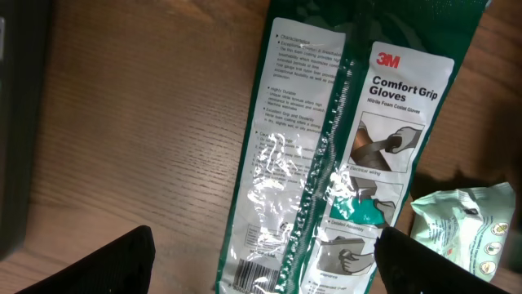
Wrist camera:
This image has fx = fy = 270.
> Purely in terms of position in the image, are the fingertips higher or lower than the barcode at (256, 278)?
Higher.
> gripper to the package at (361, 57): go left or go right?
Right.
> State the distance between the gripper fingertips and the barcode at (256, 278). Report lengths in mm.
155 millimeters.
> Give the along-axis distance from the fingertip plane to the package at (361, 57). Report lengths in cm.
11.5 centimeters.
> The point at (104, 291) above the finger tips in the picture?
No.
